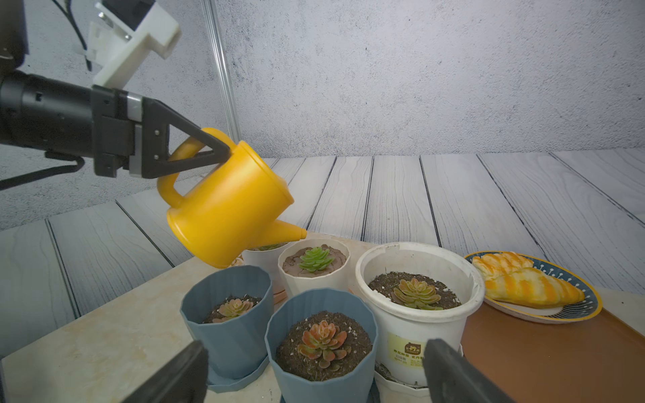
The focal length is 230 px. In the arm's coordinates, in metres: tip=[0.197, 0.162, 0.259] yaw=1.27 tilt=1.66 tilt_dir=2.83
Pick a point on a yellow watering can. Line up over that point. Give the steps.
Yellow watering can: pixel (222, 220)
Where the gripper would land: below the image
Gap right in the image: about -0.106 m
Gap up in the image: about 0.156 m
Image right, in the arm's axes = (cos(yaw), sin(yaw)) = (cos(1.27), sin(1.27)) = (0.296, 0.955)
Image up, in the arm's axes = (-sin(yaw), cos(yaw)) = (-0.955, 0.296)
Move = gap right * image right + gap up * image up = -0.106 * (0.296, 0.955) + 0.156 * (-0.955, 0.296) = (-0.180, -0.055) m
Goal = tip + move = (0.197, 0.162) + (-0.180, -0.055) = (0.017, 0.107) m
Distance to move = sqrt((-0.180)^2 + (-0.055)^2) = 0.188 m
Lined up to begin with (within 0.02 m)? 0.188 >= 0.02, so no
